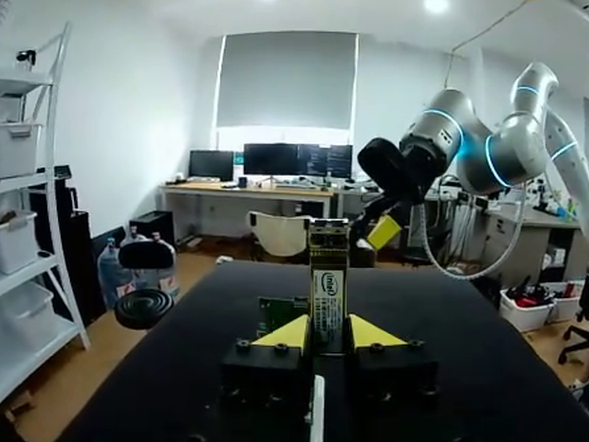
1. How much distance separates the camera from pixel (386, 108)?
around 2.82 m
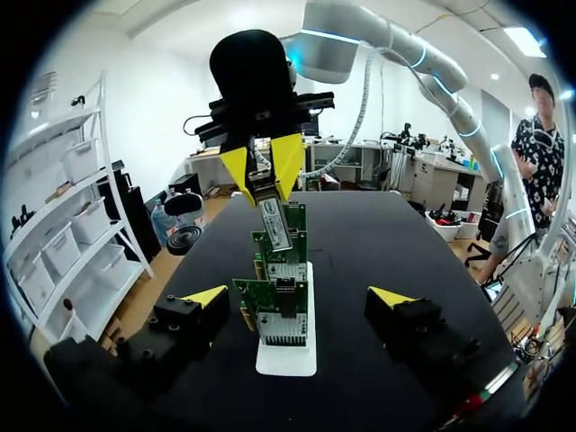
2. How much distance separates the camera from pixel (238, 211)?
around 0.62 m
